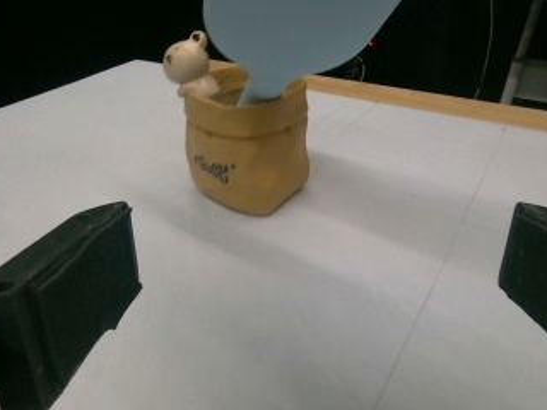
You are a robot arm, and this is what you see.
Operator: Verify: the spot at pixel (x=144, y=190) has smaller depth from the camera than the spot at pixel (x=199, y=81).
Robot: no
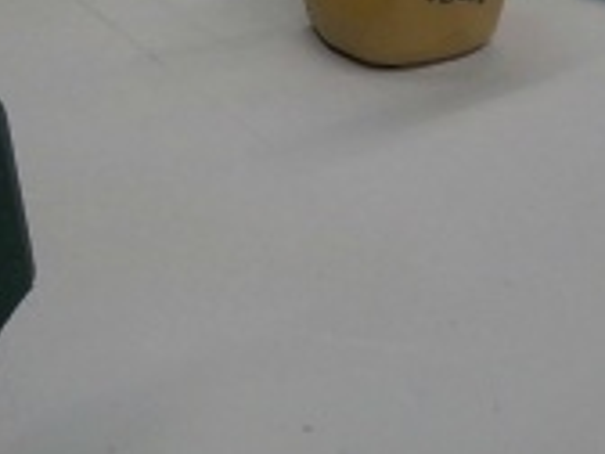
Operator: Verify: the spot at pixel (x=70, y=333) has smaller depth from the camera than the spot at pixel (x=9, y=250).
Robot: no
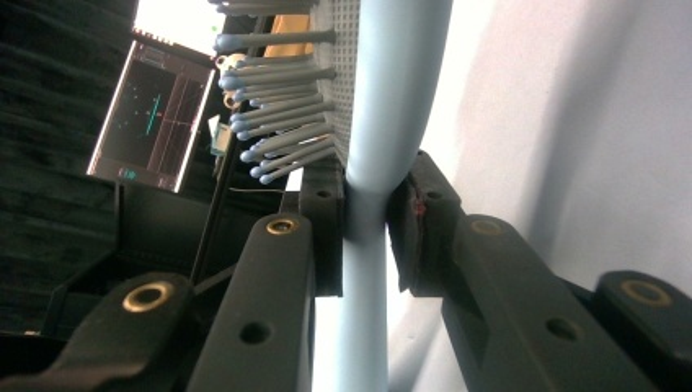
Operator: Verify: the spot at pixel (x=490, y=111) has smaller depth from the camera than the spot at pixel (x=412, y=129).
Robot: no
